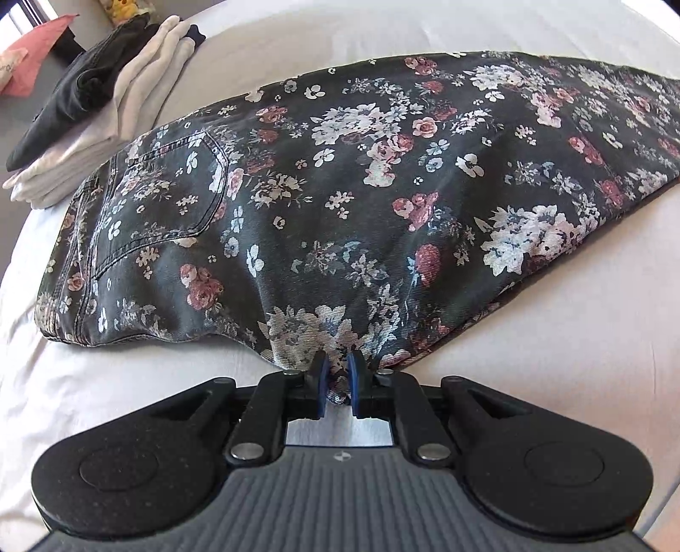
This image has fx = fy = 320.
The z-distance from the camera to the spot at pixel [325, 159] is 21.0 centimeters.
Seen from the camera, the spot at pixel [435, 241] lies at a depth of 16.5 centimeters.
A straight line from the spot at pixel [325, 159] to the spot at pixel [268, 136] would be 5.7 centimeters long.
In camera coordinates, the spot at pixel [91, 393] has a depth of 20.7 centimeters.
